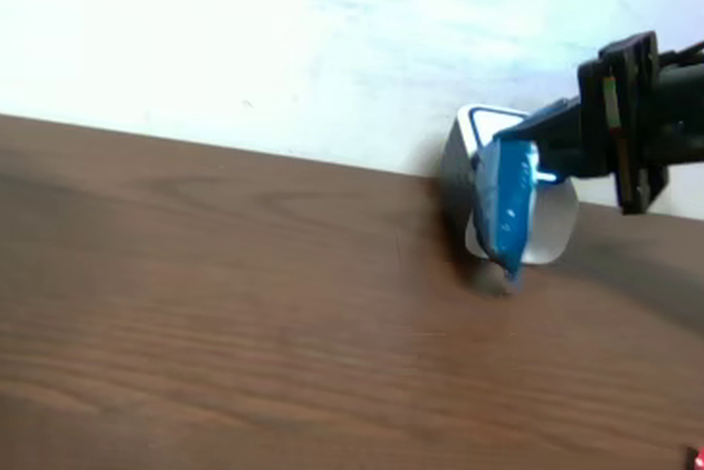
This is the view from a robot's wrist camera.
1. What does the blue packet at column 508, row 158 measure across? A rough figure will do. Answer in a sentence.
The blue packet at column 508, row 158 measures 4 centimetres across.
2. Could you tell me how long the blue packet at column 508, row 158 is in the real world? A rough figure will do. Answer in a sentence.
The overall length of the blue packet at column 508, row 158 works out to 9 centimetres.
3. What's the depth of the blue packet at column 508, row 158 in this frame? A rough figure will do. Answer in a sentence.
Looking through the camera, the blue packet at column 508, row 158 is about 42 centimetres away.
